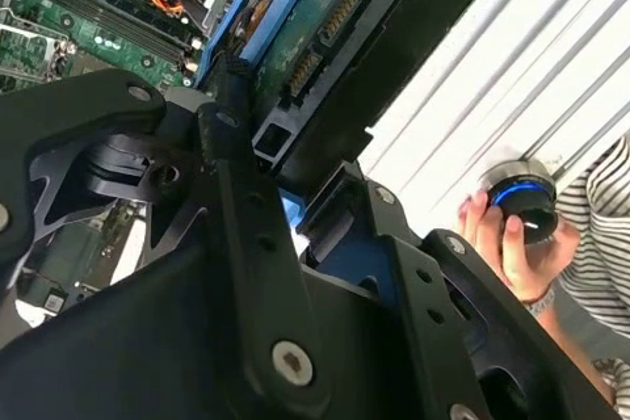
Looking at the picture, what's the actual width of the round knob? 7.3 cm
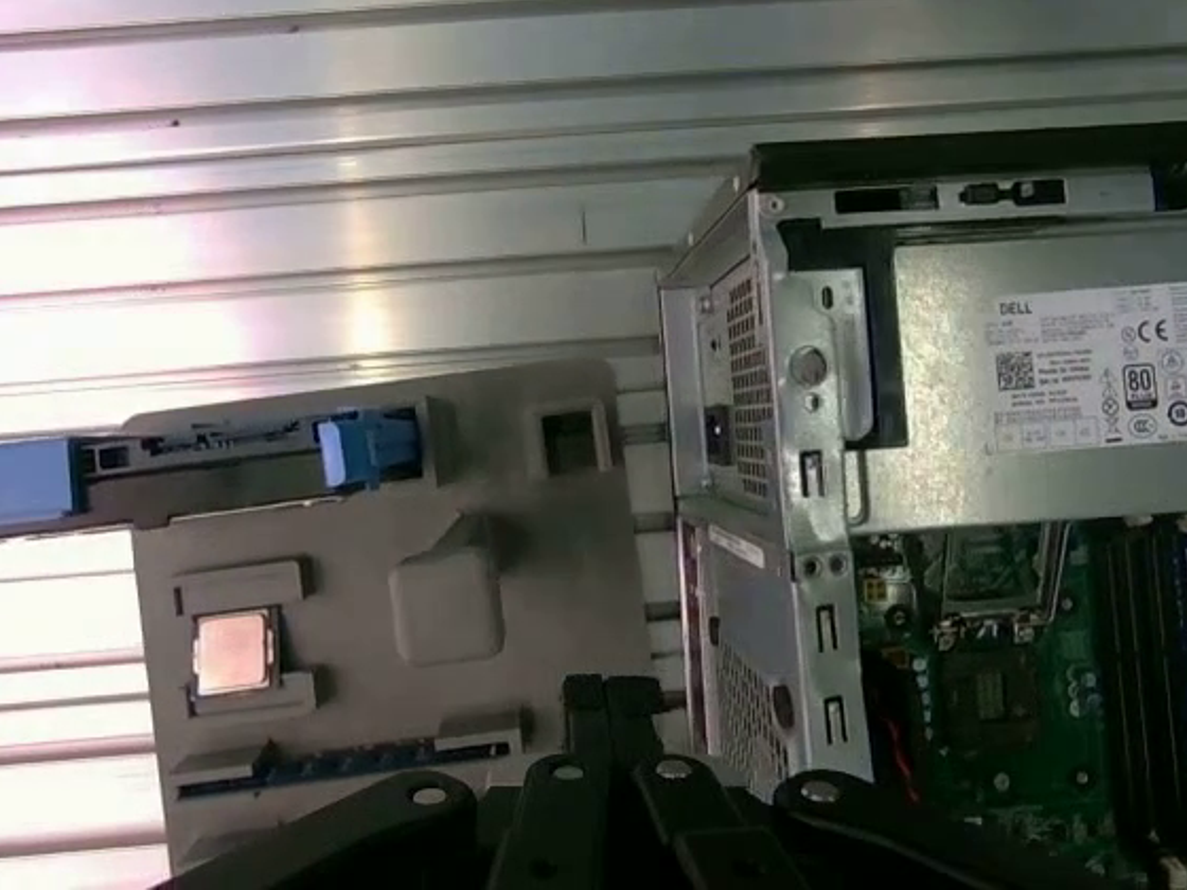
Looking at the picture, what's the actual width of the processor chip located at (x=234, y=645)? 3.4 cm
